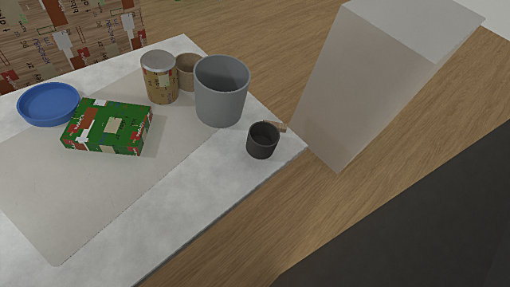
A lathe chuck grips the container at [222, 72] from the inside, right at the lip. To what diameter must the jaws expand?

0.12 m

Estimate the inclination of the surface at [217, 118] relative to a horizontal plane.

88 degrees

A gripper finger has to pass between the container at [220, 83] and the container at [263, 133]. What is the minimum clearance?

0.05 m

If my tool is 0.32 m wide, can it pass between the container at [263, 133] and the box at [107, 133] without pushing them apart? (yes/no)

no

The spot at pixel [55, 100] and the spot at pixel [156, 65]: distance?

0.25 m

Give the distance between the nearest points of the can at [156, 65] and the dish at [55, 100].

0.14 m

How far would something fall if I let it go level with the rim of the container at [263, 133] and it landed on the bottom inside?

0.05 m

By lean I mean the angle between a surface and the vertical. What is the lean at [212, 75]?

2 degrees

